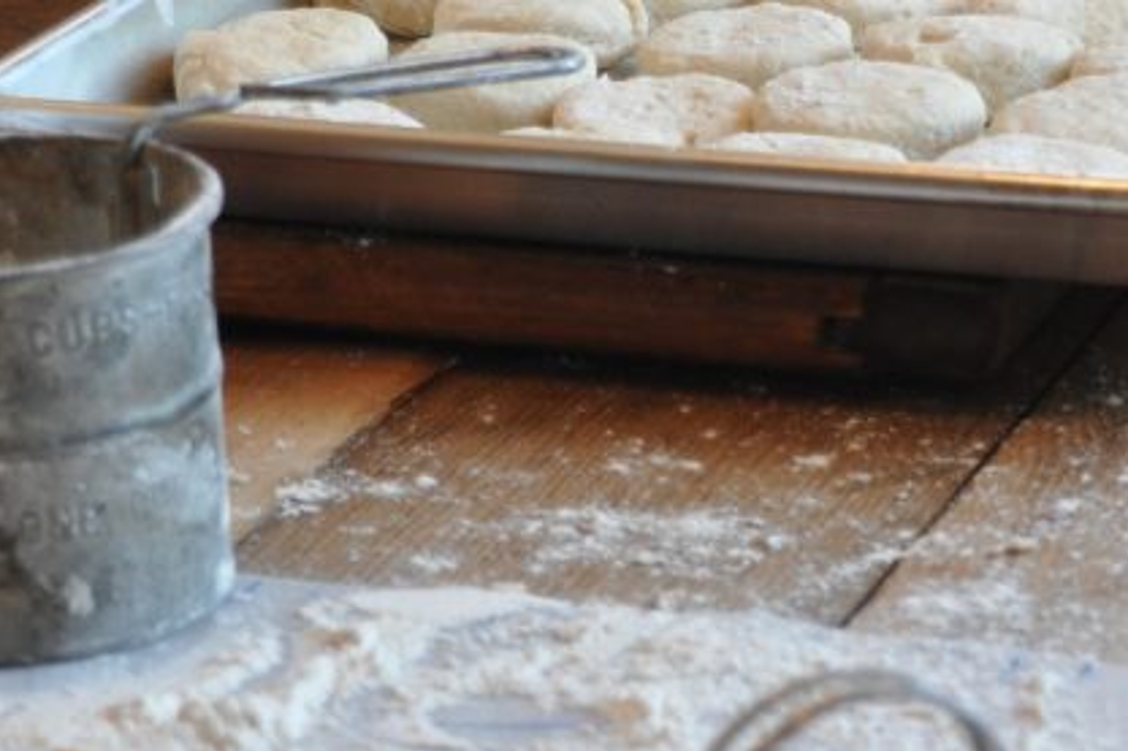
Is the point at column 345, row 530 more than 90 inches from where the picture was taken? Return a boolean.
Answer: false
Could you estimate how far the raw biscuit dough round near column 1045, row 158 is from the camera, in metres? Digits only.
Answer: 1.161
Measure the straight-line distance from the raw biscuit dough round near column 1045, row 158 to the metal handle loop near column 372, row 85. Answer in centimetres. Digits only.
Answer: 19.0
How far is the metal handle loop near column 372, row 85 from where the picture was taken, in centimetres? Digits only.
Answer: 107.0
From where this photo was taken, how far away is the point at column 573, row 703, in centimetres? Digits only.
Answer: 97.0
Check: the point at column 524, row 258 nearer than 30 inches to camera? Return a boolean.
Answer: false
